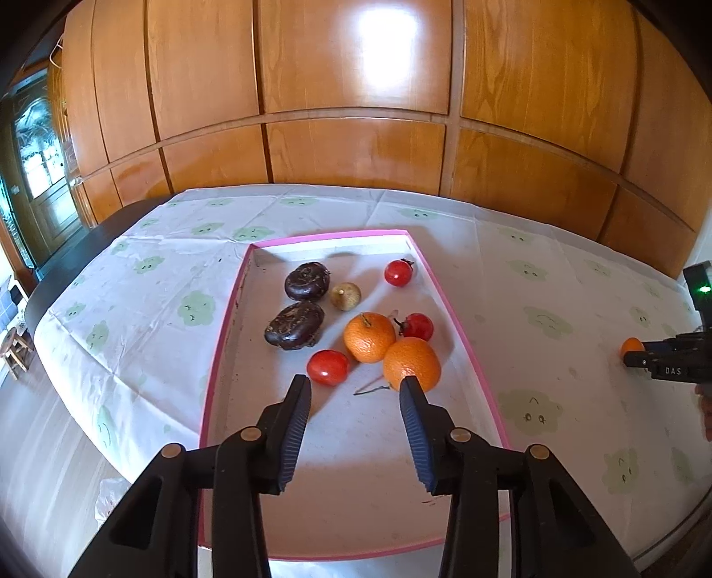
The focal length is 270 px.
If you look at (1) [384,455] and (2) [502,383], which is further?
(2) [502,383]

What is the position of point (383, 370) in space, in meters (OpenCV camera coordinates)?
(0.021, 0.042, 0.185)

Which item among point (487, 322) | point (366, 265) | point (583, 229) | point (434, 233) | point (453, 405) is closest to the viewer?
point (453, 405)

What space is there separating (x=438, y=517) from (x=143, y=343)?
0.32 metres

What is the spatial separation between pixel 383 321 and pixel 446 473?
14.3 centimetres

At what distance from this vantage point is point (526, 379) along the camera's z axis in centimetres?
20.5

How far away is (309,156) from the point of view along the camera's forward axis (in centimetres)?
50.2

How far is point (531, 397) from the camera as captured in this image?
7.53 inches

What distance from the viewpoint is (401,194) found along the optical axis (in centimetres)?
47.3

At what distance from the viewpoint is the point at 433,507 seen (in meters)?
0.13

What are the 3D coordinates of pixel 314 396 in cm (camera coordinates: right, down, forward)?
(-2.9, 6.4, 19.4)

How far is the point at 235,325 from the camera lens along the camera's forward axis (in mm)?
231

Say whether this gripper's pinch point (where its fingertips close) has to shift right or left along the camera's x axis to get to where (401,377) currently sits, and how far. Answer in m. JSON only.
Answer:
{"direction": "right", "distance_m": 0.031}

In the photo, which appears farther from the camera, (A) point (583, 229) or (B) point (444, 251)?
(A) point (583, 229)

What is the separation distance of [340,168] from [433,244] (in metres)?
0.29

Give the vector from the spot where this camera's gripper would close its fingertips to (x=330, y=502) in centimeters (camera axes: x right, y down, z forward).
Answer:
(-1.4, 8.5, 0.9)

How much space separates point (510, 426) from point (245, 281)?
28.3 centimetres

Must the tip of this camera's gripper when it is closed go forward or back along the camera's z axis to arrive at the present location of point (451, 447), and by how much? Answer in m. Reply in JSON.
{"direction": "back", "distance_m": 0.059}

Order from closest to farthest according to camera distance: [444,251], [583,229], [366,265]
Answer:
[366,265]
[444,251]
[583,229]

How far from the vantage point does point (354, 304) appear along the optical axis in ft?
0.81

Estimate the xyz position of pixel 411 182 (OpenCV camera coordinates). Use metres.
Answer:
(0.113, -0.251, 0.491)

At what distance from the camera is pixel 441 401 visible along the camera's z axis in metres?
0.19

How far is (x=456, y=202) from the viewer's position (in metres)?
0.46

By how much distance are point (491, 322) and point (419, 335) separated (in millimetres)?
96

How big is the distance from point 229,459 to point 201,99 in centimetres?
73.3

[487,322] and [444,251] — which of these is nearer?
[487,322]

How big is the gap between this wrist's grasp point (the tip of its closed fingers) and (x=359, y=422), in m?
0.07
